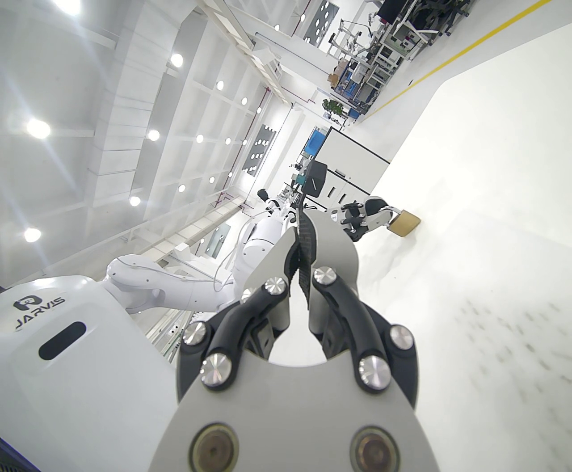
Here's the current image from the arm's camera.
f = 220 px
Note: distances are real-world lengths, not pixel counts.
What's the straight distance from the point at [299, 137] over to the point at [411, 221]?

6.49 meters

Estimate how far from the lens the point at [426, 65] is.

3.26 meters

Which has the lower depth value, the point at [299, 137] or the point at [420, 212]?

the point at [420, 212]

